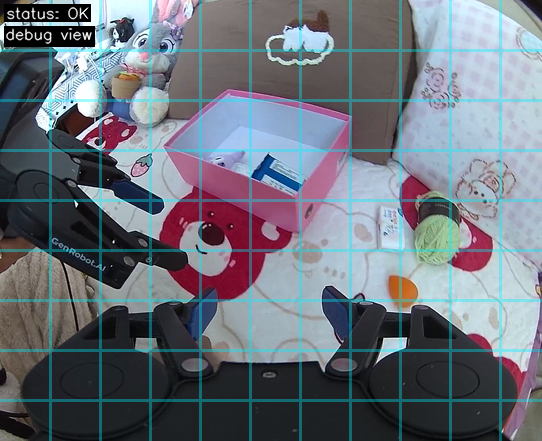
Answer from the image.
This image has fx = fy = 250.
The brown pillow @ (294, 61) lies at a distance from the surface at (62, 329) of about 0.615 m.
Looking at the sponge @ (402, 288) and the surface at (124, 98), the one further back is the surface at (124, 98).
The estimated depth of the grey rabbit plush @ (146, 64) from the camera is 0.554 m.
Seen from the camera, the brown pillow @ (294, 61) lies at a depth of 0.394 m.
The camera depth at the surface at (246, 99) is 0.487 m.
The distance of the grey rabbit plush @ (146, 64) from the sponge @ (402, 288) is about 0.832 m.
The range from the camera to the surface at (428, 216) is 0.333 m.
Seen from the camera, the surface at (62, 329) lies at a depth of 0.274 m.
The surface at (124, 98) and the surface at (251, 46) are 0.443 m apart.
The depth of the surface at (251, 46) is 0.429 m.
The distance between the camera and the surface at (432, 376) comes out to 0.046 m.
